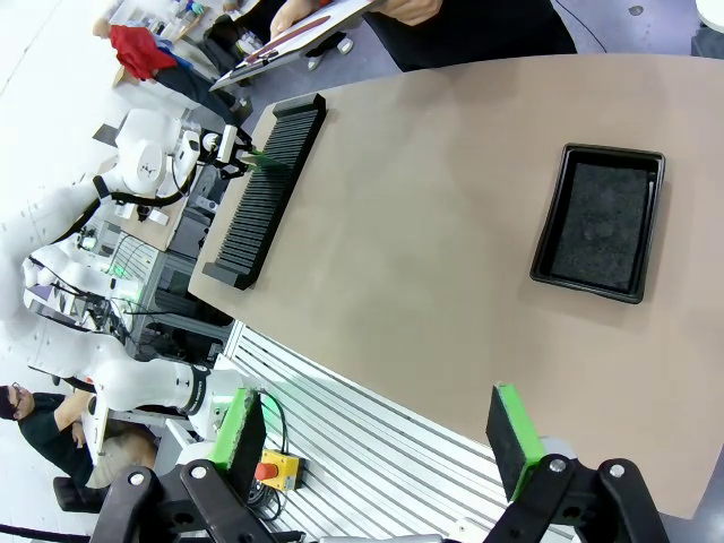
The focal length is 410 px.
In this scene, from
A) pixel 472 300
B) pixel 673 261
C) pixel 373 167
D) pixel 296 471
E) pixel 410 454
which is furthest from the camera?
pixel 296 471

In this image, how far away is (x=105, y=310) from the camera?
196.2 cm

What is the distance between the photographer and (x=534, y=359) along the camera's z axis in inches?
17.71

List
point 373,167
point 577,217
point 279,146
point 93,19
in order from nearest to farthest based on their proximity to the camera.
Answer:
1. point 577,217
2. point 373,167
3. point 279,146
4. point 93,19

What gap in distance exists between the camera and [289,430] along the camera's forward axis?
874mm

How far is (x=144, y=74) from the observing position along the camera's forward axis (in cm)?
281.6

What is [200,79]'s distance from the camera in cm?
316.1

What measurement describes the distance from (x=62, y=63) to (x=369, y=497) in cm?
507.4

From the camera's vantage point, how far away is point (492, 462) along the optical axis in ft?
1.89

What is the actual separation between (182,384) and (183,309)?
4.817ft

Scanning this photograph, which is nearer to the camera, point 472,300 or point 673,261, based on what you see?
point 673,261

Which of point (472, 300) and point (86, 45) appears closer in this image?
point (472, 300)

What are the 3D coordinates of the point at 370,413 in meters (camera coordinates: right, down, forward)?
(0.014, 0.258, 0.752)

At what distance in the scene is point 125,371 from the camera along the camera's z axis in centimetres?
75.0

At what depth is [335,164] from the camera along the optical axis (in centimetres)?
81.4

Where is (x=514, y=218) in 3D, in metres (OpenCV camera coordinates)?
(0.205, -0.081, 0.524)

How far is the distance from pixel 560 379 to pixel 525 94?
0.43 metres

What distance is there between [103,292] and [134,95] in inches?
138.21

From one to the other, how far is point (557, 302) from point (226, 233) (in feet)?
2.69

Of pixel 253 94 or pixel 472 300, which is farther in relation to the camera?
pixel 253 94

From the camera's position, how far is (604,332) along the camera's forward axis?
1.324 ft

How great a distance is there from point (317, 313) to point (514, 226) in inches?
14.38

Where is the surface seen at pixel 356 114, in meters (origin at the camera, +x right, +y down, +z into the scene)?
(-0.014, -0.352, 0.826)
